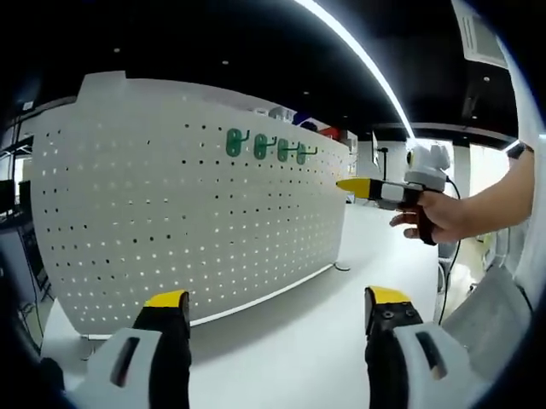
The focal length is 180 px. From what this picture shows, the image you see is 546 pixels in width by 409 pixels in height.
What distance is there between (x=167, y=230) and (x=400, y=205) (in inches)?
13.90

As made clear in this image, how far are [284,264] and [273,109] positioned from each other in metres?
3.056

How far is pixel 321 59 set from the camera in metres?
1.995

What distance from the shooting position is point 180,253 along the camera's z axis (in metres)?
0.236

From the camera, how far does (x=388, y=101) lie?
2847 mm

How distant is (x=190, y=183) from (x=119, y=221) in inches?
4.59

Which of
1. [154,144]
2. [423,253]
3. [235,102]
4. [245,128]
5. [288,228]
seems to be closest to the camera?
[154,144]

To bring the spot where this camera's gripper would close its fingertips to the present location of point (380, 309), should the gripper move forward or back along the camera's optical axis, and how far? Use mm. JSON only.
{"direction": "back", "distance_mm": 52}

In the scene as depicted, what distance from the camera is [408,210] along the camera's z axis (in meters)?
0.247

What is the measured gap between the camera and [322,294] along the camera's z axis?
389 millimetres

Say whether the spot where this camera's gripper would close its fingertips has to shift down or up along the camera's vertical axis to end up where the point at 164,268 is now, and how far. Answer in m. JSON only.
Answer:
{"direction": "down", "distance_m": 0.039}

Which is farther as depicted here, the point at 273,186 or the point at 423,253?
the point at 423,253

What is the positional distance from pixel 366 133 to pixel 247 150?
5.444m

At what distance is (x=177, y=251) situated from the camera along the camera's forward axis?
23.2cm

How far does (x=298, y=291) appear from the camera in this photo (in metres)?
0.402

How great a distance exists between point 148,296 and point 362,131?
5671 millimetres

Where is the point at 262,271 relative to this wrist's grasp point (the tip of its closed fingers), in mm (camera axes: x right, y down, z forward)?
(-23, 77, 223)

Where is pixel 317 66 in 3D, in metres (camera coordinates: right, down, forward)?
(0.688, -2.287, 2.177)

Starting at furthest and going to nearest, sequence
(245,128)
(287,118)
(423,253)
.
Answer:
(287,118) → (423,253) → (245,128)

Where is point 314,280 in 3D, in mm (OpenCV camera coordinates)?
(107, 197, 454)

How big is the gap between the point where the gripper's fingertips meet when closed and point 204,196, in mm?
173

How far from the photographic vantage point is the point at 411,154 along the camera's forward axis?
8.61 inches

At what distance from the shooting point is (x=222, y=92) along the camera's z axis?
243.3 cm

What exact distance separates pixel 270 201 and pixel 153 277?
240 millimetres

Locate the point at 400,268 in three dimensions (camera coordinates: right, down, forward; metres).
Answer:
(0.423, 0.205, 0.476)

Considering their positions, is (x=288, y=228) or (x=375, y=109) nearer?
(x=288, y=228)

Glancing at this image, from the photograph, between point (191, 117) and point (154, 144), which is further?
point (191, 117)
